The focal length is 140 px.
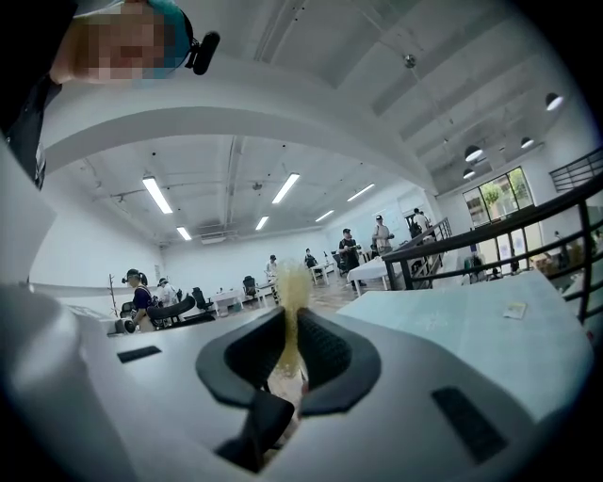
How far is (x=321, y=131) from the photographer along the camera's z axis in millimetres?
1072

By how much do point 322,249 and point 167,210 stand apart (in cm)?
543.7

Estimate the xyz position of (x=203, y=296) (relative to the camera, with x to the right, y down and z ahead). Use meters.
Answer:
(-3.423, 2.173, 4.689)

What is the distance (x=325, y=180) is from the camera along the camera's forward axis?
4.570 metres

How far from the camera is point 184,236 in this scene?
13.058 ft

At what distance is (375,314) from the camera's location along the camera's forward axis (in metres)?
0.719

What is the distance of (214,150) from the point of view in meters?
2.152

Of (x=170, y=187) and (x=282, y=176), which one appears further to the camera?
(x=282, y=176)

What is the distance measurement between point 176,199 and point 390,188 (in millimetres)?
6932

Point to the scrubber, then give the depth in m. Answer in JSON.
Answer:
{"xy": [290, 302], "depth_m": 0.110}

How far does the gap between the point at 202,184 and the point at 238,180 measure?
882mm

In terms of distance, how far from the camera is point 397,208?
14.630 ft

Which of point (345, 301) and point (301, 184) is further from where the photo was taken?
point (301, 184)

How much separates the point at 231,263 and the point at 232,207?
2326mm

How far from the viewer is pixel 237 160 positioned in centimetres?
257.7

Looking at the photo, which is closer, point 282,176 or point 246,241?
point 282,176

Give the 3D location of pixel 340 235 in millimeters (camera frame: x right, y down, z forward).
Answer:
(1955, -147, 5746)

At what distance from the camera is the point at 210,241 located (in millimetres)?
5080
